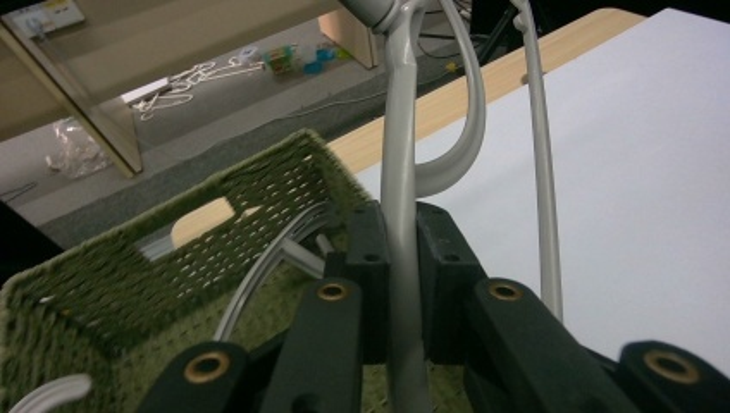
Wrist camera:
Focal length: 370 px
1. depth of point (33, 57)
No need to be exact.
44 inches
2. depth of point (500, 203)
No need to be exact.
15 inches
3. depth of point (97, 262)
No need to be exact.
11 inches
